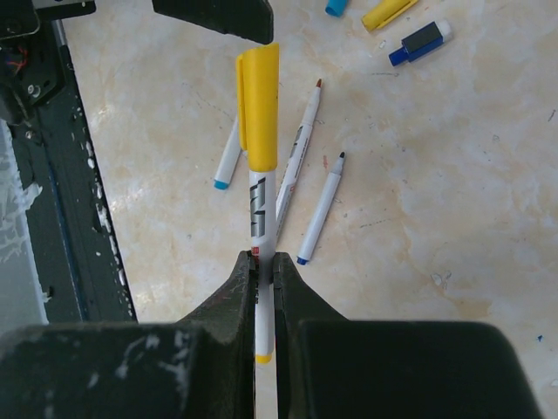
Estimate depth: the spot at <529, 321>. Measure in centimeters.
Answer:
20.3 cm
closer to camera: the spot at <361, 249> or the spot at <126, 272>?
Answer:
the spot at <361, 249>
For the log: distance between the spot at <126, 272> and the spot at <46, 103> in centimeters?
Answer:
22.5 cm
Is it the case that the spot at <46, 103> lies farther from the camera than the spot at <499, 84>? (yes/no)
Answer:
yes
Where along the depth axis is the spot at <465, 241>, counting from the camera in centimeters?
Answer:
21.8 cm
